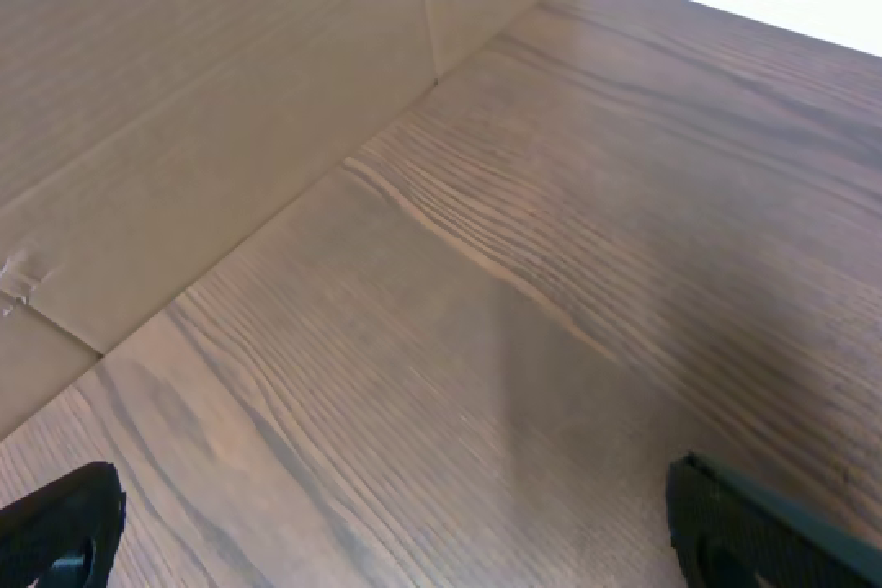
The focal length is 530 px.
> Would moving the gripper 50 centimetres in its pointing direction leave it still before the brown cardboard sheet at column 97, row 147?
no
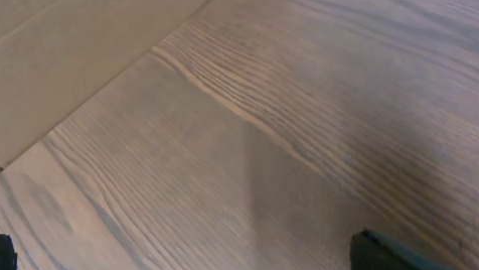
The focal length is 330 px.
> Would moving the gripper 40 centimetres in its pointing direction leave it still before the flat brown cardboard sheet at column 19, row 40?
no
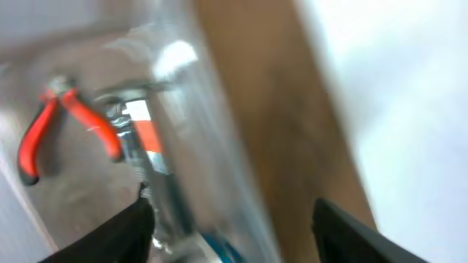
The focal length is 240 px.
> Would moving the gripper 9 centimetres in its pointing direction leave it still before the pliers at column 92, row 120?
yes
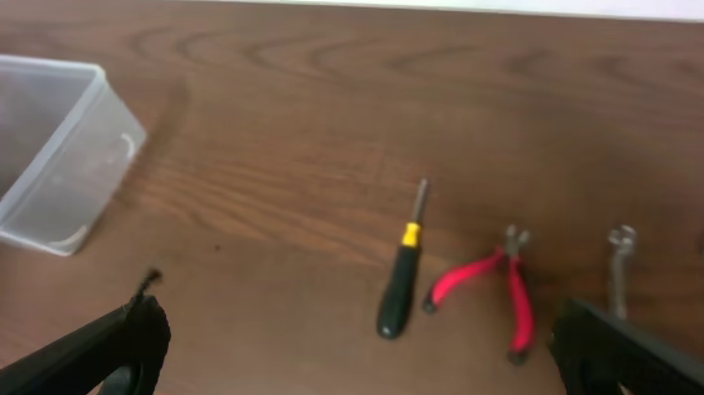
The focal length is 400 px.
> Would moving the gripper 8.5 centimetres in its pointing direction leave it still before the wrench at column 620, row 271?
yes
